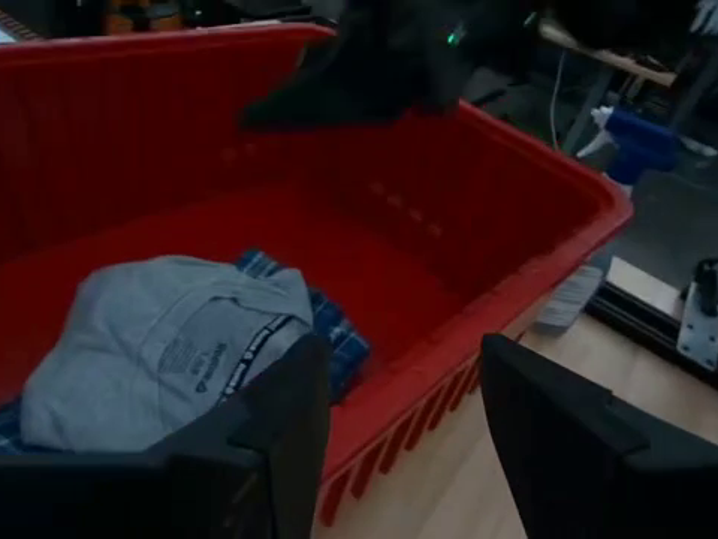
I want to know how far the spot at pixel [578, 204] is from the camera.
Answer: 43.7 centimeters
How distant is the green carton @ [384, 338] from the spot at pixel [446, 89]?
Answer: There isn't a green carton in this view.
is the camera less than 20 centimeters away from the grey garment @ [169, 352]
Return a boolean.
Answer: False
